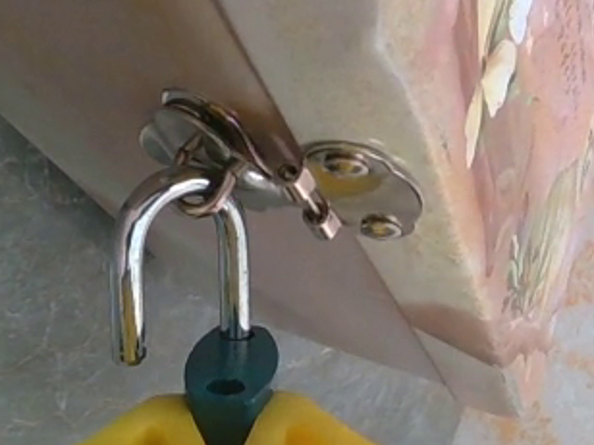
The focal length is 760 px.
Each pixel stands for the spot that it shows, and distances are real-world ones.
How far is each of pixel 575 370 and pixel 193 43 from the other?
2.121ft

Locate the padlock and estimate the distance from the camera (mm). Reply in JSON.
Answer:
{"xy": [228, 370], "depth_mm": 91}

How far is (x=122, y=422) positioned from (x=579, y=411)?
2.072 ft

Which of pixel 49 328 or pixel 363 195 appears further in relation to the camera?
pixel 49 328

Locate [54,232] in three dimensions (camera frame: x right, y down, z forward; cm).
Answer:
(-5.7, 0.2, 17.6)

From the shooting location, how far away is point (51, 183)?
0.556ft

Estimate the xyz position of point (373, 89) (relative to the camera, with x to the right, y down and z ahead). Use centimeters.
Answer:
(0.7, -1.2, 7.0)

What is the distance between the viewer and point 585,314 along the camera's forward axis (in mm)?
667

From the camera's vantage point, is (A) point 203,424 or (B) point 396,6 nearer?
(B) point 396,6

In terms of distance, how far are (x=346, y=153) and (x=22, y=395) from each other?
136 millimetres

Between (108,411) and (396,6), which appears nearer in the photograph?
(396,6)

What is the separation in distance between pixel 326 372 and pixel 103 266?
17.3 cm

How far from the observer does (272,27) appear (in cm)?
6.7

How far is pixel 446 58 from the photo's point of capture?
0.249 feet

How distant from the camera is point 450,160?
8.4 centimetres

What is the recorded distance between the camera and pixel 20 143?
0.159m

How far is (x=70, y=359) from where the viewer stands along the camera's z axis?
0.195m

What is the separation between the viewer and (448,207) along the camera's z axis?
8.8cm
